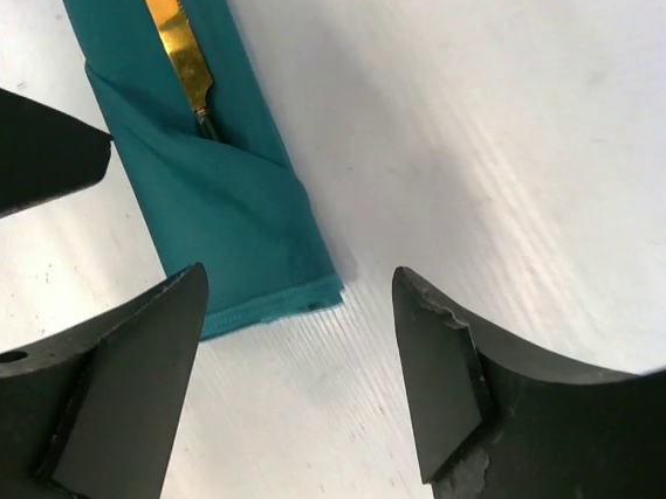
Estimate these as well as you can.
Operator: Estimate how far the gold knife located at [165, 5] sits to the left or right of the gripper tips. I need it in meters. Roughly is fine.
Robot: Looks like 0.07 m left.
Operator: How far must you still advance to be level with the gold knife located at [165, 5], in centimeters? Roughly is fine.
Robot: Estimated 14 cm.
